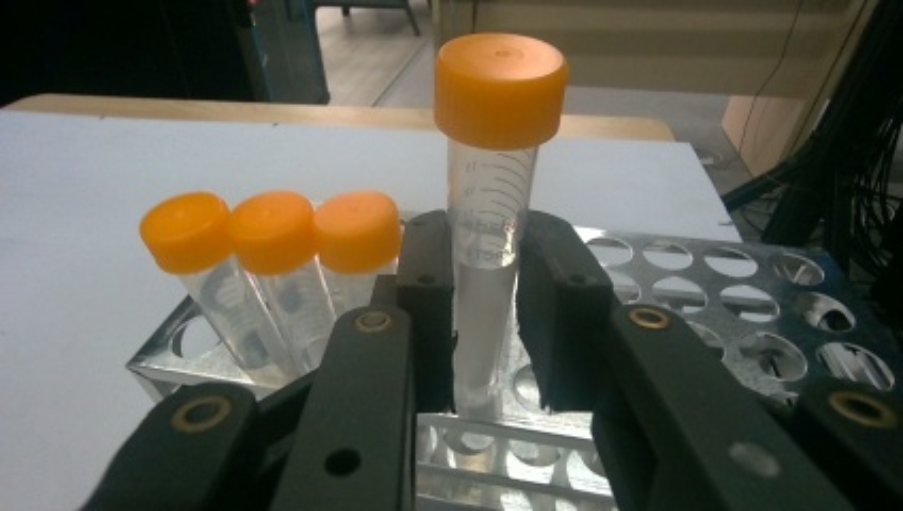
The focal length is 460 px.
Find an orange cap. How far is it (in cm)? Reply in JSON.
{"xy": [184, 226], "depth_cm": 11.0}
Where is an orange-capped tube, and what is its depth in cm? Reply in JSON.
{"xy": [271, 220], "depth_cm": 10.8}
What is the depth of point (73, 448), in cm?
20.5
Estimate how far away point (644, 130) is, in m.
0.488
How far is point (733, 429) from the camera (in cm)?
5.0
